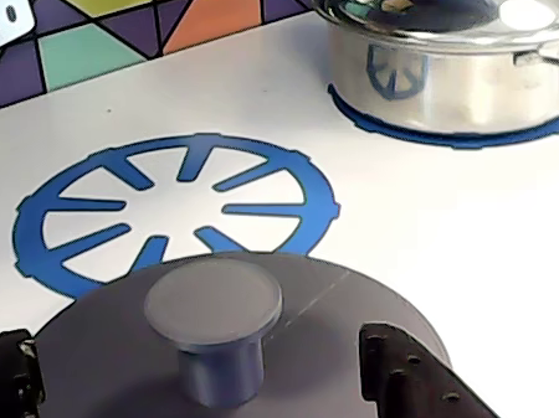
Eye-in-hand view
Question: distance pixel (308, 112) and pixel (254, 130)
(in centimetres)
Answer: 2.4 centimetres.

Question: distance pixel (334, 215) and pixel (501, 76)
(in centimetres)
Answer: 7.3 centimetres.

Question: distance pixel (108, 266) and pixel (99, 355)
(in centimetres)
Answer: 4.1 centimetres.

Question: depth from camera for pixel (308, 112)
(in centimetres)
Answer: 29.9 centimetres.

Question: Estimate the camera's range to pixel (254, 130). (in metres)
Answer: 0.288 metres.

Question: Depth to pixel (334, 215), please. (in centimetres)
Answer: 23.5 centimetres.

